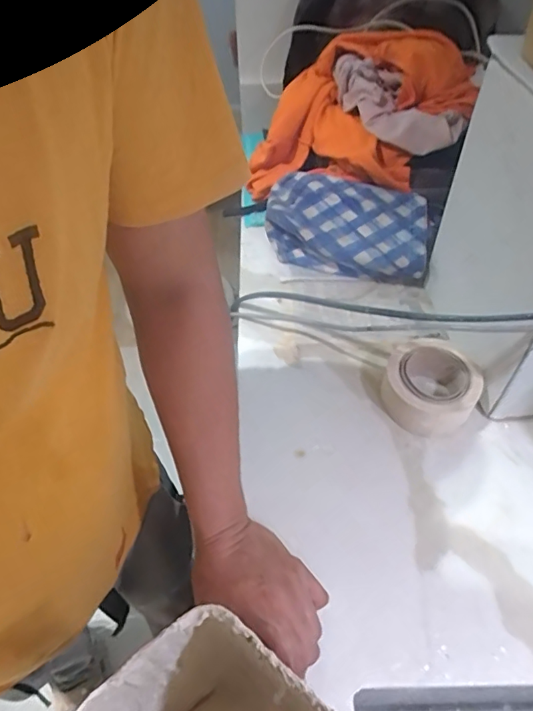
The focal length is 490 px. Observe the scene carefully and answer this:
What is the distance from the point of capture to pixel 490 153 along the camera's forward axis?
0.507 meters

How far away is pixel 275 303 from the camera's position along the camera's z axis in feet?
2.332

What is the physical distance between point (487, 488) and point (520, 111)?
375 mm

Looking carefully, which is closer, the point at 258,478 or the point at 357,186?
the point at 258,478

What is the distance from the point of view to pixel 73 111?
22.1 centimetres

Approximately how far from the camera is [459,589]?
458 millimetres

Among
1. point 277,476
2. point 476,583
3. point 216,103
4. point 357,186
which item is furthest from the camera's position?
point 357,186

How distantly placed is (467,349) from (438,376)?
5.7 centimetres

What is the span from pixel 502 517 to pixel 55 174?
1.667 feet

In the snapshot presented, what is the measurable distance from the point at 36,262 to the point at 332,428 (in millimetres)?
409

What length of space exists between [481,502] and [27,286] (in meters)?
0.481

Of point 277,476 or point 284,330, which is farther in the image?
point 284,330

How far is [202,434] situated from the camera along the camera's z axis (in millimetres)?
425

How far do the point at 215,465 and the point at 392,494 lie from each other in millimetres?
203

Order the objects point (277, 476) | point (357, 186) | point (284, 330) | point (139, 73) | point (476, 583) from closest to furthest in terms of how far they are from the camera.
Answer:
point (139, 73) < point (476, 583) < point (277, 476) < point (284, 330) < point (357, 186)

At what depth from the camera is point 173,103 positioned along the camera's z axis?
0.280 m

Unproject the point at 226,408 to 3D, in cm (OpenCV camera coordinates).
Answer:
(-3.6, 4.7, 43.4)

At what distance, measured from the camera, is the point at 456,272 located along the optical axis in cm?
61.9

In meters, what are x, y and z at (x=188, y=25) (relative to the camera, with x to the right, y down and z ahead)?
(-0.043, -0.179, 0.265)

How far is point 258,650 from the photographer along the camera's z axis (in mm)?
221

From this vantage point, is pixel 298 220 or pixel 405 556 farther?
pixel 298 220

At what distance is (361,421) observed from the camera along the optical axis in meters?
0.578

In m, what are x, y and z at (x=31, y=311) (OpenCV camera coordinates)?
(-0.117, -0.022, 0.244)
